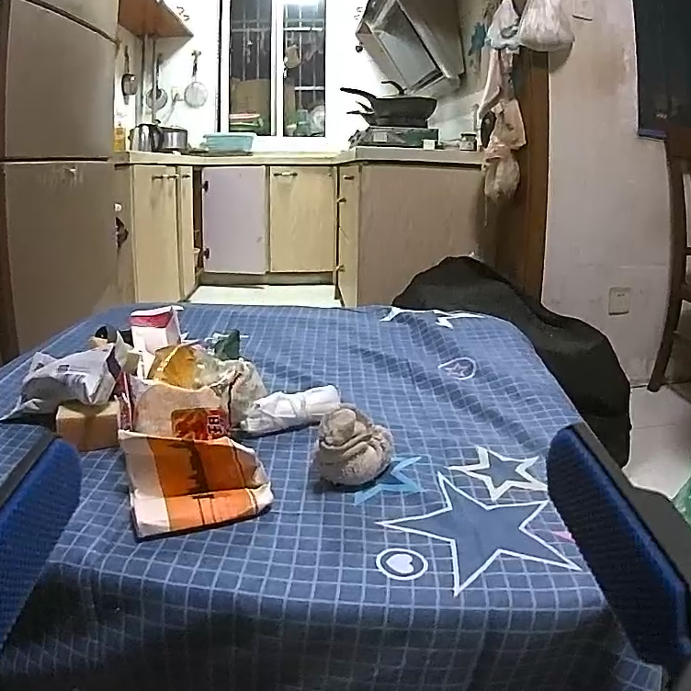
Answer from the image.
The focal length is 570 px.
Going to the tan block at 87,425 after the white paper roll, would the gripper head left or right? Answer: left
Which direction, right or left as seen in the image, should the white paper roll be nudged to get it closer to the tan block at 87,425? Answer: left
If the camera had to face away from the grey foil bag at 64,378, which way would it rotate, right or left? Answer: right
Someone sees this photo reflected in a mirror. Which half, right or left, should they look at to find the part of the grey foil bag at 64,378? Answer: right
